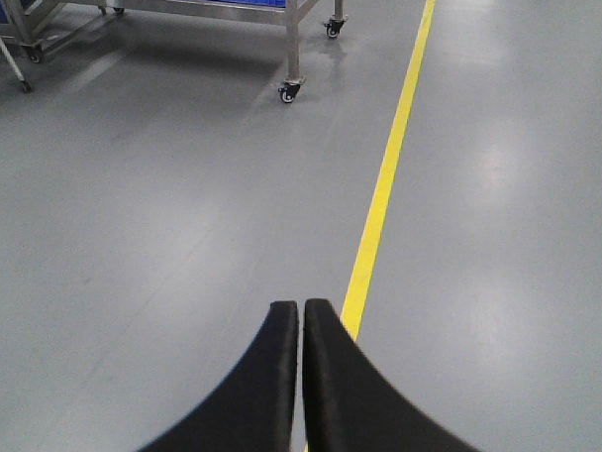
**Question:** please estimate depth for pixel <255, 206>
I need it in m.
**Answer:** 1.65

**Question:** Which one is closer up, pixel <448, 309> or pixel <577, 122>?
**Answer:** pixel <448, 309>

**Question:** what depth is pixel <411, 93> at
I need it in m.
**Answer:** 2.19

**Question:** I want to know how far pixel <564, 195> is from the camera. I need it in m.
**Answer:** 1.66

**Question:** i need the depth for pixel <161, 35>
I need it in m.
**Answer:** 2.76

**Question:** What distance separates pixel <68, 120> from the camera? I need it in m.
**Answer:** 2.09

